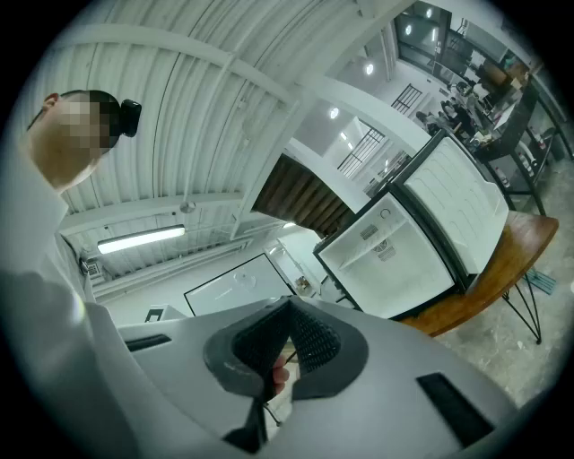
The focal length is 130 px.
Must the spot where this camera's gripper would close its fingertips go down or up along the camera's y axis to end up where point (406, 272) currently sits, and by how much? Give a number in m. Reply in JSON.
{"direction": "down", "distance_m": 0.156}

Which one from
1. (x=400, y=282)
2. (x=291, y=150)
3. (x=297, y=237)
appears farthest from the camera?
(x=297, y=237)

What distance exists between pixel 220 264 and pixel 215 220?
1.45m

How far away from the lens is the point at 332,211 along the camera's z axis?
2.95m

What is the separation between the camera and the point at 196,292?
4.428ft

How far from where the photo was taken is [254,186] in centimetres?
202.7

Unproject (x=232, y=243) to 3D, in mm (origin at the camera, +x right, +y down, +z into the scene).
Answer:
(-1405, 326, 3225)

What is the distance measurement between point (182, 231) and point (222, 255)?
1.75 metres

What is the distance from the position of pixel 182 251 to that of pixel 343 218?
3.62m

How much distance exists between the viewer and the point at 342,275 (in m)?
0.59

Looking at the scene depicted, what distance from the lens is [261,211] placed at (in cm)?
272.7

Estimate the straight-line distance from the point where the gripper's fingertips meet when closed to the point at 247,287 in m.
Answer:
1.76

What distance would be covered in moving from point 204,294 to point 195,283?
1.87 meters

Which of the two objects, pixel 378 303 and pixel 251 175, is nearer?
pixel 378 303

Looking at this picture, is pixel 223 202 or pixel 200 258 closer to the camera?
pixel 223 202

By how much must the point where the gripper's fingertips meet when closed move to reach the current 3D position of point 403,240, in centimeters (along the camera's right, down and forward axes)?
(55.4, -0.4, 42.9)

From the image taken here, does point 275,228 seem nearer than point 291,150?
No

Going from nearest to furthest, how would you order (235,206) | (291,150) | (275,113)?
1. (275,113)
2. (291,150)
3. (235,206)

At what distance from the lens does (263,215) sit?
2933mm

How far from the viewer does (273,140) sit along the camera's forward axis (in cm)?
159.9

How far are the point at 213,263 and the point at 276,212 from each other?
2117 mm

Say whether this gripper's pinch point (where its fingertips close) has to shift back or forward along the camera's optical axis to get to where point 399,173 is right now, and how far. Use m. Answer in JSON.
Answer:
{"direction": "forward", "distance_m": 0.226}

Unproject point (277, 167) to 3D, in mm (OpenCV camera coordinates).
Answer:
(-188, -1042, 2101)

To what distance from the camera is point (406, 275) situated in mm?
534

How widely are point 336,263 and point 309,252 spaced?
3.11 metres

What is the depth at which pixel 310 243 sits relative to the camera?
3752mm

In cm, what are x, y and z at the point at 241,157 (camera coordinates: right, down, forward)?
(-67.9, -105.2, 174.9)
